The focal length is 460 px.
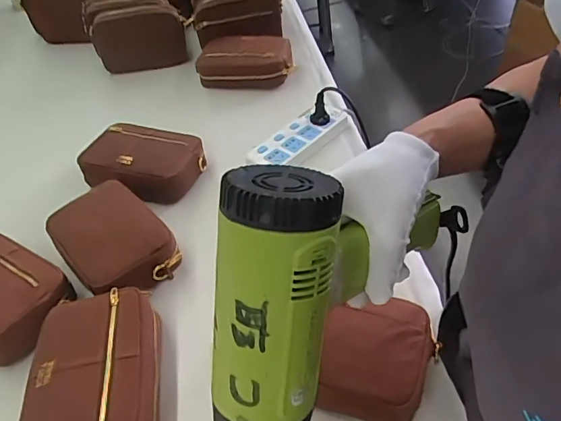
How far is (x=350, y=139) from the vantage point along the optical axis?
835 millimetres

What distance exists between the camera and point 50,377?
18.67 inches

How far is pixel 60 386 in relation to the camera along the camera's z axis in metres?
0.466

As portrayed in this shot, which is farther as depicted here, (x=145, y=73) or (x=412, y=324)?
(x=145, y=73)

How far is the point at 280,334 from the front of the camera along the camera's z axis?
0.850ft

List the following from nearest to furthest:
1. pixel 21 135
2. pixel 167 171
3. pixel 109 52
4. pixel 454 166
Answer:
pixel 454 166 < pixel 167 171 < pixel 109 52 < pixel 21 135

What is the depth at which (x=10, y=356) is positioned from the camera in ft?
1.780

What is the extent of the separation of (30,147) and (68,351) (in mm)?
855

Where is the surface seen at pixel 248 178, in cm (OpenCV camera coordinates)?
(-1.8, -1.8, 26.5)

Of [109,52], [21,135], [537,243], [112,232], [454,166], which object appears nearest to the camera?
[537,243]

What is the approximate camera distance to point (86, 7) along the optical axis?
3.151 ft

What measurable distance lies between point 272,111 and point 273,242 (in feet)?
2.486

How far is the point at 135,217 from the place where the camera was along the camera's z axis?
62.0 cm

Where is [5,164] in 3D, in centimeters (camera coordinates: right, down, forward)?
(-71.0, -11.9, 120.1)

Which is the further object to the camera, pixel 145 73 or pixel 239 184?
pixel 145 73

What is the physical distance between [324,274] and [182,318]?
36.3 centimetres

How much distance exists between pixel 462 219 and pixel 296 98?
64.2 cm

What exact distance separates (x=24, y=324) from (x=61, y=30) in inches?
30.21

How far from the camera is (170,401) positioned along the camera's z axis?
1.692 ft

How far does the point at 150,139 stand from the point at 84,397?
16.47 inches

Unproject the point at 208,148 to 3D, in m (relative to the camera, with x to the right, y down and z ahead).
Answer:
(-0.157, -0.135, 1.010)

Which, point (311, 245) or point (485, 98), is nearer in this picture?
point (311, 245)

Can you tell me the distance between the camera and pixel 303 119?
801mm
